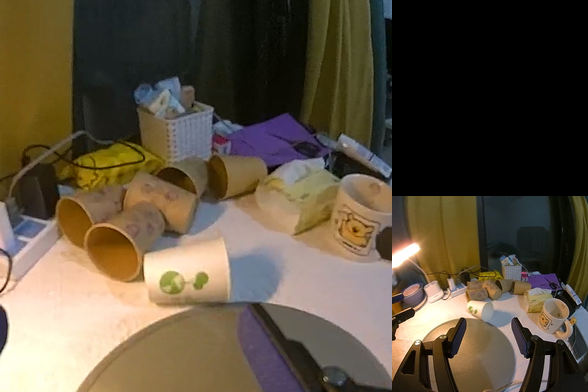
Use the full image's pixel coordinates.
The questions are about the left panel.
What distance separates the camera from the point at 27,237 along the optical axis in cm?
37.3

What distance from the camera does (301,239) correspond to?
0.440 metres

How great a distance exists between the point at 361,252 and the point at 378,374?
17.0 centimetres

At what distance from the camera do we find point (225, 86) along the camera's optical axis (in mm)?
1215

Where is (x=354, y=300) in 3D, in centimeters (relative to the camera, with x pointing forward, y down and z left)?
(34.9, 11.7, -19.4)

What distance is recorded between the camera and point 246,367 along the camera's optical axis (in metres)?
0.271

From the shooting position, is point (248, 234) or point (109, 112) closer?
point (248, 234)

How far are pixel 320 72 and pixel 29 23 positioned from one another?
981 millimetres

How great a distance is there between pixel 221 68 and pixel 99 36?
0.658 meters

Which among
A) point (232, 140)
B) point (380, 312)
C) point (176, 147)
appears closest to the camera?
point (380, 312)

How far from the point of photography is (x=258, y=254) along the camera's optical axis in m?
0.413

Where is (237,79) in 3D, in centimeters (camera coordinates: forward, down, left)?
(118.5, -43.0, -16.9)

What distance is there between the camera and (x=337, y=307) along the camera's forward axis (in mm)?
339

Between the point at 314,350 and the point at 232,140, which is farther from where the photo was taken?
the point at 232,140

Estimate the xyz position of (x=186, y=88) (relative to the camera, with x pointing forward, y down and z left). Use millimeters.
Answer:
(523, -176, 11)

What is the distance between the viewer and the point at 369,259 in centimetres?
39.9

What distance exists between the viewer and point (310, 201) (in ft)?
1.430

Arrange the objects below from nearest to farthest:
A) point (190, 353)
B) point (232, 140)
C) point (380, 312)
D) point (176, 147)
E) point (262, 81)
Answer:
point (190, 353), point (380, 312), point (176, 147), point (232, 140), point (262, 81)

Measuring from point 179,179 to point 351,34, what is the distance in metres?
0.949

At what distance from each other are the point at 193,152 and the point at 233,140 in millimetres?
104

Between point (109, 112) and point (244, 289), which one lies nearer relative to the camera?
point (244, 289)

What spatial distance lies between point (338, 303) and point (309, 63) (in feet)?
2.989

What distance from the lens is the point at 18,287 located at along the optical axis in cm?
33.1
